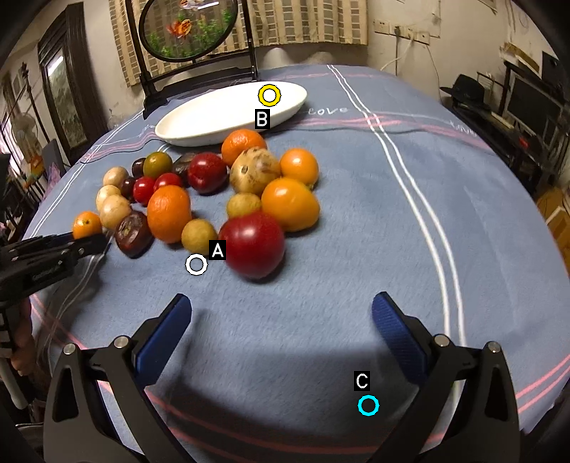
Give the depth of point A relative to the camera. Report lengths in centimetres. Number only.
15.0
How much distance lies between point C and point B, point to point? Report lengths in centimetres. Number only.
45.5
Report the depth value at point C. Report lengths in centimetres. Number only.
7.9
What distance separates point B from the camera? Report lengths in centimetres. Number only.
36.0
